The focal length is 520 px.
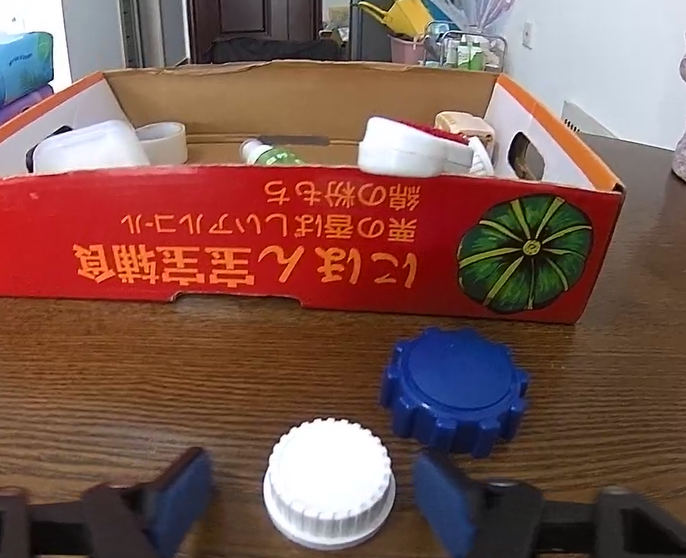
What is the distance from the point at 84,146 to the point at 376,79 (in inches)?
8.59

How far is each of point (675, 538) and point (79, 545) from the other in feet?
0.36

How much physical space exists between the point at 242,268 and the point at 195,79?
0.24 meters

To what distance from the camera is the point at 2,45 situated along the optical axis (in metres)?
0.33

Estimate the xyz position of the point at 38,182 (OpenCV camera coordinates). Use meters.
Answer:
(-0.126, -0.043, 0.189)

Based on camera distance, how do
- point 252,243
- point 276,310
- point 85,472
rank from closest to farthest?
point 85,472, point 252,243, point 276,310

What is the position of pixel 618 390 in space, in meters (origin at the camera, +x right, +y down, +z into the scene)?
(0.116, 0.044, 0.194)

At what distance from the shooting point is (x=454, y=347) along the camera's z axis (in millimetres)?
188

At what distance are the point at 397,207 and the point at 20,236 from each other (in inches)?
6.60

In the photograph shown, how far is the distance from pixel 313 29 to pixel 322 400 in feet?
14.65

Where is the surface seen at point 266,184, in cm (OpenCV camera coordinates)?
(-2.8, -3.5, 19.1)

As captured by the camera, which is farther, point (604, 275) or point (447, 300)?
point (604, 275)

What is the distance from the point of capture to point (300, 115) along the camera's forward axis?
0.40 meters

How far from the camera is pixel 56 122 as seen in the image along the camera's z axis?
1.006ft

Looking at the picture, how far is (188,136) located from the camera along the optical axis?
1.330ft

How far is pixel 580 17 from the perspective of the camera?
1.17 m

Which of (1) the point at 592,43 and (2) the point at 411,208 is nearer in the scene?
(2) the point at 411,208

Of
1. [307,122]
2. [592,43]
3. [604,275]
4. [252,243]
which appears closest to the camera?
[252,243]

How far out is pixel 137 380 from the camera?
0.623 feet

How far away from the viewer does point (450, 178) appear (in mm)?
187

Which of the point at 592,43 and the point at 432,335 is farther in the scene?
the point at 592,43

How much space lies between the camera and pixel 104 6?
8.359ft

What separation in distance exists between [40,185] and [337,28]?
13.452 ft
